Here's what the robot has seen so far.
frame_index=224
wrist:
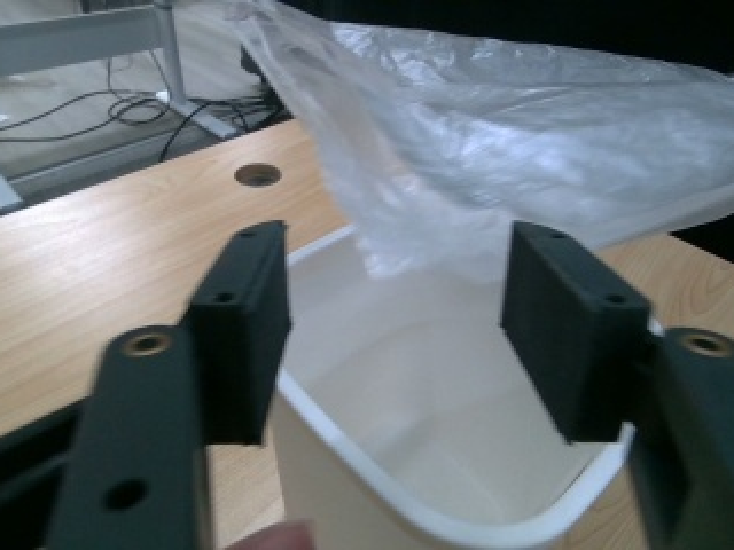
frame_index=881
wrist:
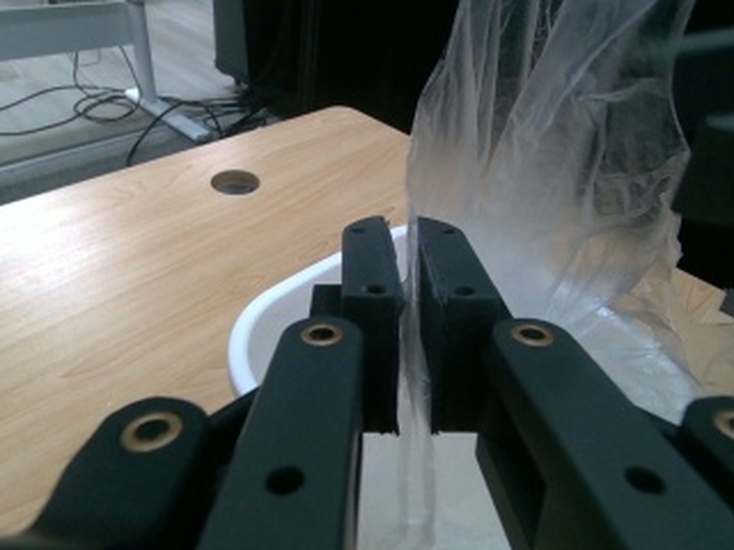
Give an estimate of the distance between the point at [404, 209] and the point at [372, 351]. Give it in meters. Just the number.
0.436
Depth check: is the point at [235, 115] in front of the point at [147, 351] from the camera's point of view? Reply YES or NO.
NO
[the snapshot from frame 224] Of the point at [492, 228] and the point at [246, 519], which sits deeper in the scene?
point at [246, 519]
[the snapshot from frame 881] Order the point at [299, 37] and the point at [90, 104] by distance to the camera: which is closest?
point at [299, 37]
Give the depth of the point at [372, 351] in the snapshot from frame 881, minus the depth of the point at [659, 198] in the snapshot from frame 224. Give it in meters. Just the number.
-0.085
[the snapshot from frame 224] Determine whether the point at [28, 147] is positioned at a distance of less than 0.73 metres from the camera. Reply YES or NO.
NO
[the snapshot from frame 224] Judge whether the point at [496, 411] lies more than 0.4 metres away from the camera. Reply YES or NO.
NO
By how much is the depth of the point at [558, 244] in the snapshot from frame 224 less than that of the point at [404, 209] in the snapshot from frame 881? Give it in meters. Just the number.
0.412
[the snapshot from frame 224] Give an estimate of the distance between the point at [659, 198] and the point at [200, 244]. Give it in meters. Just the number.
0.362
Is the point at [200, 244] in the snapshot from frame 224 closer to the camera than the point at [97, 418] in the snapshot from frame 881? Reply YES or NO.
NO
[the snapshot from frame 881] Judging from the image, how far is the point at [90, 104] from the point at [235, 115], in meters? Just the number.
0.551
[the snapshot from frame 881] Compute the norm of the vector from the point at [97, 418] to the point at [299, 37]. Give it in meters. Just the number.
1.567
